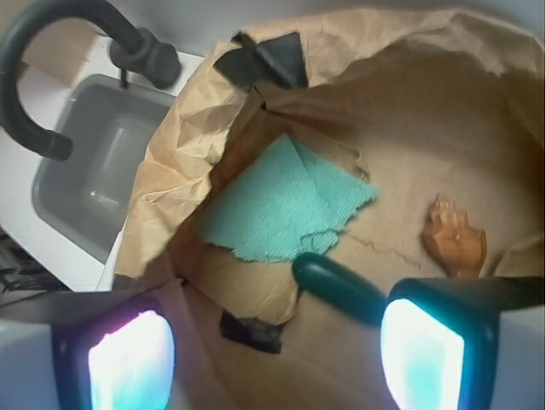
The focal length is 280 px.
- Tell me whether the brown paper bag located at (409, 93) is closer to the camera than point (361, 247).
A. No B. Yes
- B
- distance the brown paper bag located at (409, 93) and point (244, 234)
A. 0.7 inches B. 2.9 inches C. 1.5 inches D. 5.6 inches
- D
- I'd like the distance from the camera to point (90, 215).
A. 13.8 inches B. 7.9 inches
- A
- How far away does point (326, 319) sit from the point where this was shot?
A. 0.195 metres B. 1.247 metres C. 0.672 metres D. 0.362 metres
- A
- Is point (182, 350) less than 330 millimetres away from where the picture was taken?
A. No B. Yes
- B
